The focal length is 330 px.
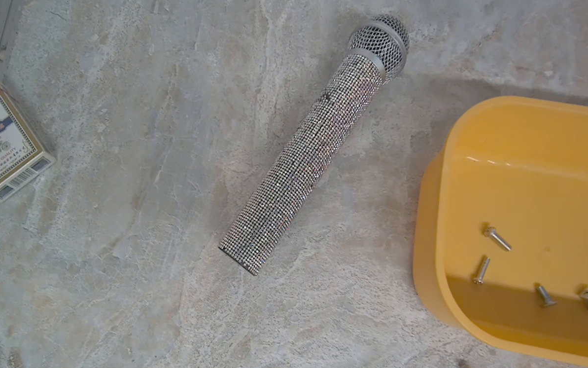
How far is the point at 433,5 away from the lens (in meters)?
0.358

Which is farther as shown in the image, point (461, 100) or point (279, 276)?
point (461, 100)

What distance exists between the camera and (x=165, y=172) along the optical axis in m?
0.288

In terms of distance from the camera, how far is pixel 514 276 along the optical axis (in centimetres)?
28.2

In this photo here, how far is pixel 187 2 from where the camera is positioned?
1.117ft

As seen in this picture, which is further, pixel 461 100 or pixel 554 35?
pixel 554 35

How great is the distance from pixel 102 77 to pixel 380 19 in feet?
0.811

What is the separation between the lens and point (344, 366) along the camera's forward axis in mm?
253

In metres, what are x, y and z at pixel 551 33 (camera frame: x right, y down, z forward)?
(0.236, -0.126, 0.358)

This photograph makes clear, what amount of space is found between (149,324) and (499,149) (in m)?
0.321

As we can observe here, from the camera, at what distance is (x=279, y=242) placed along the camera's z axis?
0.914 ft

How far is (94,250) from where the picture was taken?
0.262 metres

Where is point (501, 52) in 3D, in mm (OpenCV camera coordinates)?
(189, -109, 348)

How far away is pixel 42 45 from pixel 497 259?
447 millimetres

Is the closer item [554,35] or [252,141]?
[252,141]

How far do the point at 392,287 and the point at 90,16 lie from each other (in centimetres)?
36.6

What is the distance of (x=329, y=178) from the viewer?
0.983 feet
